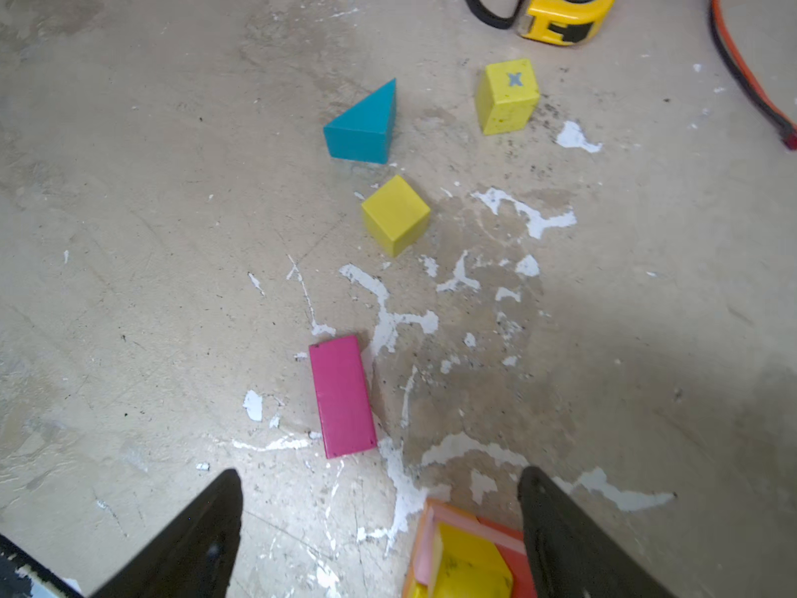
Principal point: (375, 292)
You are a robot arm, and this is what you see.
Suppose the fingertips of the gripper sit at the origin. Along the camera axes, x forward, y left, z up, where is the tape measure, in cm?

[13.9, -13.0, 23.0]

Camera-frame coordinates of the tower (x forward, y left, z up), in cm?

[13.4, -3.5, -9.8]

How far is the teal wedge from the fingertips along the camera's axes (x forward, y left, z up)? Express x, y, z in cm as the signed offset from the fingertips to it.

[11.6, 0.9, 14.9]

